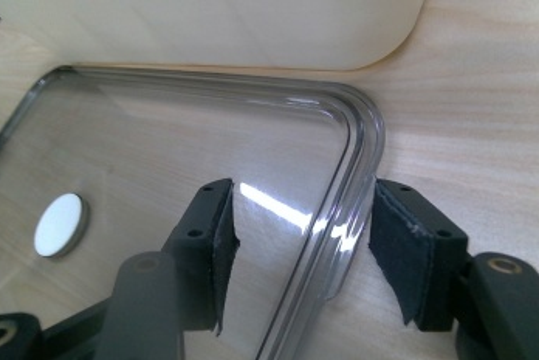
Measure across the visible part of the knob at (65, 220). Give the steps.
Physical size ≈ 3.7 cm
Edge pixels: (35, 251), (84, 202)
Size in the image = √((84 − 35)² + (251 − 202)²) = 69 px
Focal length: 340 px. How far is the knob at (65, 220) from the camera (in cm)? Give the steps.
Distance = focal length × physical size / size in the image = 340 × 3.7 / 69 = 18.2 cm
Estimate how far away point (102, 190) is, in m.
0.184
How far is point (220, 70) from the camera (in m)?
0.177
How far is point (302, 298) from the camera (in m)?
0.112
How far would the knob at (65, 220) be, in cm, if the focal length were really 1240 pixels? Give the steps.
Distance = focal length × physical size / size in the image = 1240 × 3.7 / 69 = 66.5 cm
